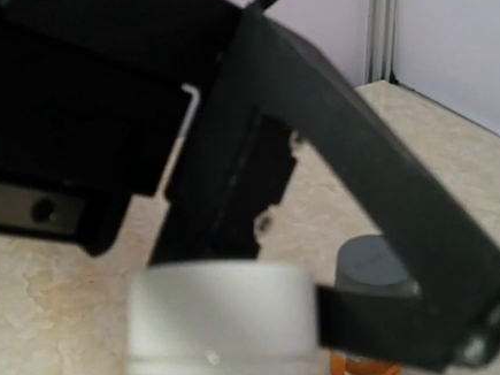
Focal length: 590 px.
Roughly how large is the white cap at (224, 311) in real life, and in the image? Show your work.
True size ≈ 2.6 cm
Edge pixels: (129, 311), (315, 311)
Apparent size = 315 − 129 = 186 px
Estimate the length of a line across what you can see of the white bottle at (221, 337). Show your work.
True size ≈ 2.6 cm
Edge pixels: (128, 337), (316, 337)
Apparent size = 316 − 128 = 188 px
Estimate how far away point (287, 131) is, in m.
0.12
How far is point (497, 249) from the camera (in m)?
0.07
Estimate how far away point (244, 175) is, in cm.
11.5
